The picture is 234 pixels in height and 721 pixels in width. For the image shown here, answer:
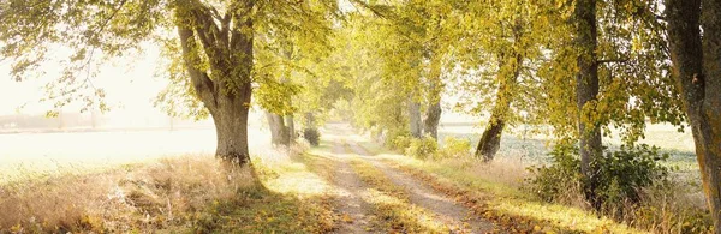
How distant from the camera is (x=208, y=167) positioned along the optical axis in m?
11.8

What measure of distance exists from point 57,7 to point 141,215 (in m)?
4.67

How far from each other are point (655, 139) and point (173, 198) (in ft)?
145

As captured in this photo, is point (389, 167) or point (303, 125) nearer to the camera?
point (389, 167)

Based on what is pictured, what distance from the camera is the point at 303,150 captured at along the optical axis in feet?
88.3

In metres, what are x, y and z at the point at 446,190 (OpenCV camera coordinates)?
(2.52, 2.15, 12.18)

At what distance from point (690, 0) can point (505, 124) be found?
11011 millimetres

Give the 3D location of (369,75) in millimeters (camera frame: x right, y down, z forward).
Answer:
(589, -2751, 27203)

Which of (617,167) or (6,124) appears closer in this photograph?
(617,167)

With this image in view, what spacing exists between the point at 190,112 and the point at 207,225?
29.0 ft

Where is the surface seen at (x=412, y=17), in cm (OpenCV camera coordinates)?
(169, -322, 1345)

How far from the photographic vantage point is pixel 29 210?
6.75 meters

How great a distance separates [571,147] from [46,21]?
11830 millimetres

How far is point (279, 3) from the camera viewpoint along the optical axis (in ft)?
35.8

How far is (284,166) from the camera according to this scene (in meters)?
17.5

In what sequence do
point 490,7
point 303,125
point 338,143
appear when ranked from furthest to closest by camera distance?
1. point 338,143
2. point 303,125
3. point 490,7

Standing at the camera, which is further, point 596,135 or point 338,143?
point 338,143

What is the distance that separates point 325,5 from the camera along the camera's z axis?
1218cm

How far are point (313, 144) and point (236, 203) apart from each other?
2632cm

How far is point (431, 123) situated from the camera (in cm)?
2245

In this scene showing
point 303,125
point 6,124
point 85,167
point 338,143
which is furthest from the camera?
point 6,124

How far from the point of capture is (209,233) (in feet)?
24.0

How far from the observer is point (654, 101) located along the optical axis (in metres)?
7.76
